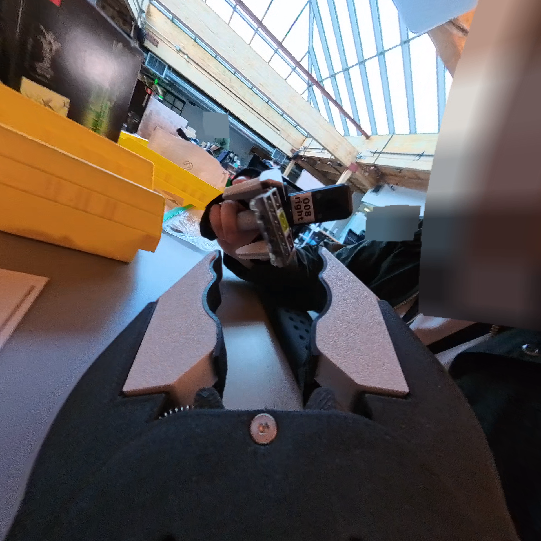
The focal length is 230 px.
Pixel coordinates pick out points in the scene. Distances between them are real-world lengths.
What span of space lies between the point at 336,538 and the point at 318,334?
4.6 cm

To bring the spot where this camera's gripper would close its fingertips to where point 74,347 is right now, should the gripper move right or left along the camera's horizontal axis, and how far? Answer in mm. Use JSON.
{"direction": "left", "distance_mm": 144}

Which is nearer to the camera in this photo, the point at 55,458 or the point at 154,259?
the point at 55,458

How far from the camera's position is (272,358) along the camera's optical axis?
0.942 ft

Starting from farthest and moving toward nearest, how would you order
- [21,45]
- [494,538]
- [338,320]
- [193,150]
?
1. [193,150]
2. [21,45]
3. [338,320]
4. [494,538]

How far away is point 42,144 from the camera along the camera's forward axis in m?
0.20

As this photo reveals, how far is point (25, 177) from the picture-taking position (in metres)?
0.20

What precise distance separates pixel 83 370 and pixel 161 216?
0.571ft

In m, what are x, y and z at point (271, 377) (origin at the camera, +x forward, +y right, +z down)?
(0.255, 0.001, 0.121)

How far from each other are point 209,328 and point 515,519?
0.30 m

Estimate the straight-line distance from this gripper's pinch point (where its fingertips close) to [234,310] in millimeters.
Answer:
206

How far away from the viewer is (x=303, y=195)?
305mm

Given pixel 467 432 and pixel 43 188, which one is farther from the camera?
pixel 43 188

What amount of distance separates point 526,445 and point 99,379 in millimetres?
331

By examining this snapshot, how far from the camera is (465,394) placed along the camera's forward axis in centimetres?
25.0

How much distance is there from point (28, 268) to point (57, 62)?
14.31 inches

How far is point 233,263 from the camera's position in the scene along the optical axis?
1.320ft

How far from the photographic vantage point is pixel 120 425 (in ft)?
0.18

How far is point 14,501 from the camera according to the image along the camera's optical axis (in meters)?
0.10

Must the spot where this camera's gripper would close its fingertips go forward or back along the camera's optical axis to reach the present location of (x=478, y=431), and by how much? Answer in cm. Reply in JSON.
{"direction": "back", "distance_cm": 10.0}

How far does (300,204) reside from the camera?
31.0 cm

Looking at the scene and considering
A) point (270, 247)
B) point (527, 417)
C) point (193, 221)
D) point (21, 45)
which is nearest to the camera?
point (270, 247)

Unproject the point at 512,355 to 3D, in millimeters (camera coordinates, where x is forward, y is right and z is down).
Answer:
(226, 240, 84)

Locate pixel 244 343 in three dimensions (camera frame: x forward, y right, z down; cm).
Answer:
(28.2, -3.2, 9.1)

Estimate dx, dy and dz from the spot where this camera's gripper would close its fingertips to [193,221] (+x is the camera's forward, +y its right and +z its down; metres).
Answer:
(0.394, -0.185, -0.105)

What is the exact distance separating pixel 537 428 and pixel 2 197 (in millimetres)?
525
